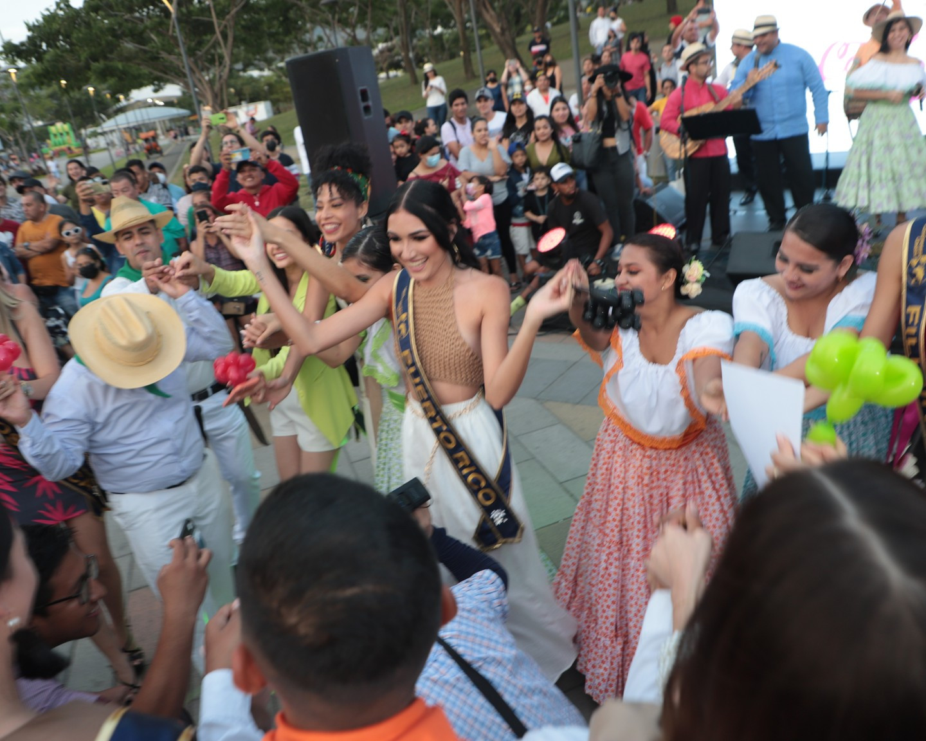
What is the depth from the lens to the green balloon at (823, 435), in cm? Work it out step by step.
Edges: (806, 435), (836, 435)
Real size parallel to the image plane ≈ 7.1 cm
Size in the image = 836 - 806 = 30 px
Focal length ≈ 710 px
Depth = focal length * real size / size in the image = 710 * 7.1 / 30 = 168.0 cm
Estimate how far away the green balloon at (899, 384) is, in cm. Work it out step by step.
Edges: (907, 357), (887, 407)
Real size parallel to the image plane ≈ 12.5 cm
Size in the image = sqrt((907 - 887)^2 + (407 - 357)^2) = 54 px
Depth = focal length * real size / size in the image = 710 * 12.5 / 54 = 164.4 cm
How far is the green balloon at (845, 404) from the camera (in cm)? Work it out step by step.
Edges: (853, 392), (827, 421)
Real size parallel to the image plane ≈ 9.3 cm
Size in the image = sqrt((853 - 827)^2 + (421 - 392)^2) = 39 px
Depth = focal length * real size / size in the image = 710 * 9.3 / 39 = 169.3 cm
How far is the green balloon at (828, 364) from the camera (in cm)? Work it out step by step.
Edges: (844, 328), (820, 389)
Real size parallel to the image plane ≈ 15.5 cm
Size in the image = sqrt((844 - 820)^2 + (389 - 328)^2) = 66 px
Depth = focal length * real size / size in the image = 710 * 15.5 / 66 = 166.7 cm
